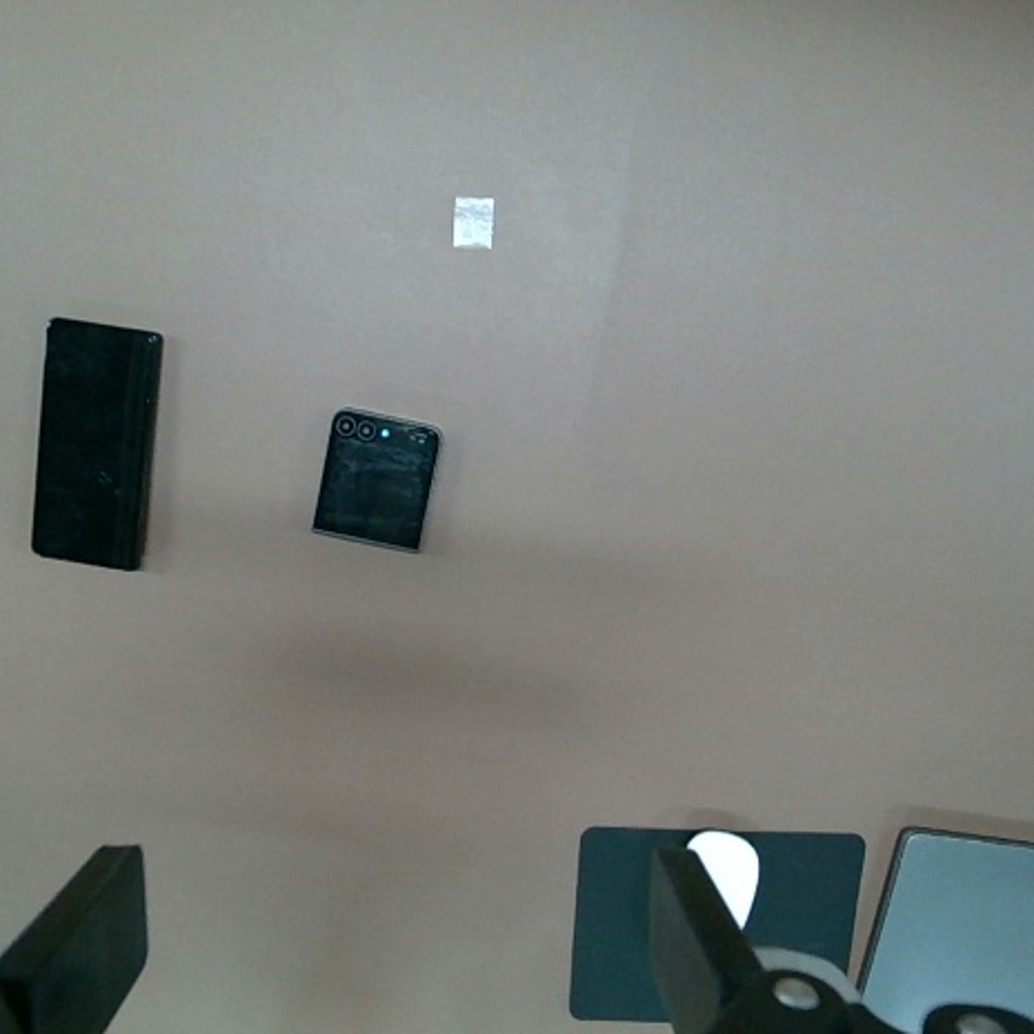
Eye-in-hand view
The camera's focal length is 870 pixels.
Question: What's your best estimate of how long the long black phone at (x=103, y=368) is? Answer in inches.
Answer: 6.2

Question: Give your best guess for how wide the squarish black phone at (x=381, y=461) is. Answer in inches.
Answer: 2.7

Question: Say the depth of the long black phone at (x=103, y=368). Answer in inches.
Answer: 21.6

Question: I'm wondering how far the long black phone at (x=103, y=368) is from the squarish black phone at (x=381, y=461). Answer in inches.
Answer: 7.3

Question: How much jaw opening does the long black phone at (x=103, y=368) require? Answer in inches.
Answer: 2.9

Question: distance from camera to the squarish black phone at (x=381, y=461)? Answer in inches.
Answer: 22.1

